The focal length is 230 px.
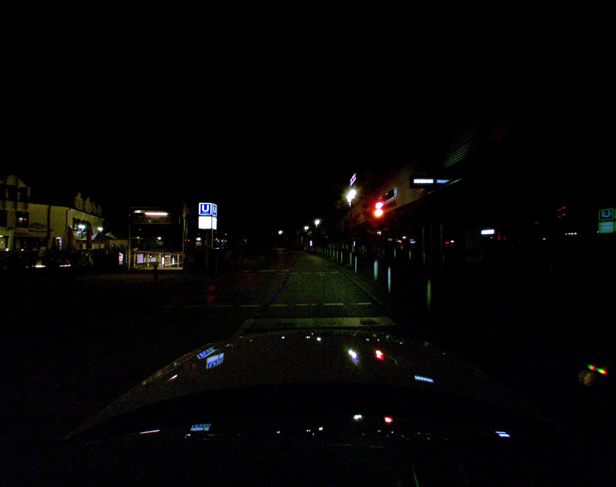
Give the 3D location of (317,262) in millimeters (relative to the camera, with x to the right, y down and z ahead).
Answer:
(406, 1561, 17787)

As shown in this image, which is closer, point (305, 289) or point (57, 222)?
point (305, 289)

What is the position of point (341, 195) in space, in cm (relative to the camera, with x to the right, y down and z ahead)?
(418, -664, 3294)

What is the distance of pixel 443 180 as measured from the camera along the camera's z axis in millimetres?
7555

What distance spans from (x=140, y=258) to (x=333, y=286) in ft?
40.7

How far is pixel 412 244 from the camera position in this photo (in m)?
13.8

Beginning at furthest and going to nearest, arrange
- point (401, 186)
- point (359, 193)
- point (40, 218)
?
point (40, 218), point (359, 193), point (401, 186)

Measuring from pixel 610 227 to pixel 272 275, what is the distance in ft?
35.3

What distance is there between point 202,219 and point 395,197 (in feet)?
35.1

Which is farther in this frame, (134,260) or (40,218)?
(40,218)

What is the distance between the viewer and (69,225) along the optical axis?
34.4m

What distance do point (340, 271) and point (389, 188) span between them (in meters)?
5.55

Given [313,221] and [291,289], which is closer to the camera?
[291,289]

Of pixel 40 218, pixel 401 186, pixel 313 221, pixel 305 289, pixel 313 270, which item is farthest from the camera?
pixel 313 221

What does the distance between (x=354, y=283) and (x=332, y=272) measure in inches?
135

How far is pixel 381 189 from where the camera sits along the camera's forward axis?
14639 mm

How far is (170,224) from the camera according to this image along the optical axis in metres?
12.9

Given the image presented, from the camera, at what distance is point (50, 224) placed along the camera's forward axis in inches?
1249

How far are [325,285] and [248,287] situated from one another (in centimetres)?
273

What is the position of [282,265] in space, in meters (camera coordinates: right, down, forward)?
(-2.04, 1.59, 15.82)

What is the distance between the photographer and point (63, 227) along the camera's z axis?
108ft

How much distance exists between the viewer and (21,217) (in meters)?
35.1

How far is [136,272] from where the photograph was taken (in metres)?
12.1
